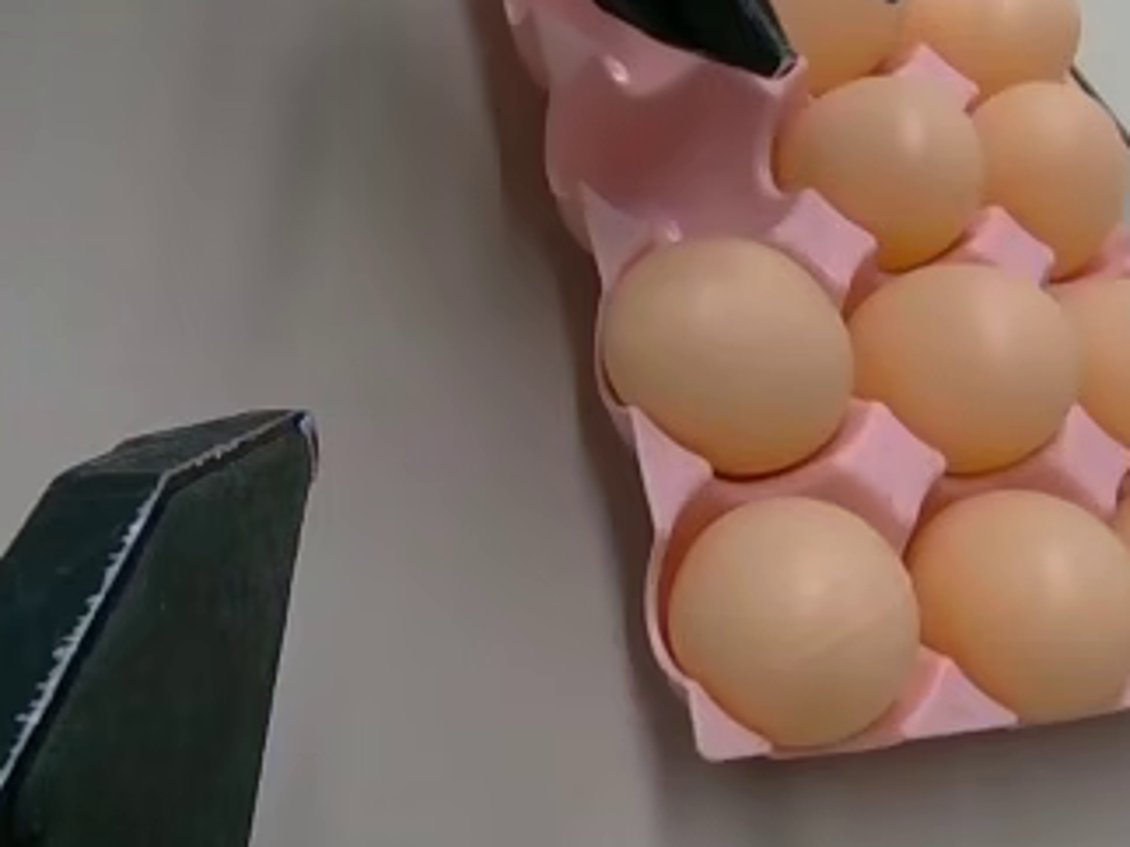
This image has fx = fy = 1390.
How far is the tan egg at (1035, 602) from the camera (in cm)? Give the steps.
Actual size: about 4.1 cm
Endpoints: (935, 519), (1129, 679)
Size in pixels = sqrt((1129 - 935)^2 + (679 - 519)^2) = 251 px
Distance = focal length * actual size / size in pixels = 1390 * 4.1 / 251 = 22.7 cm
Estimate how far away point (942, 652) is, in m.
0.23
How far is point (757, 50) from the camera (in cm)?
19.9
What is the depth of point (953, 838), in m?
0.24
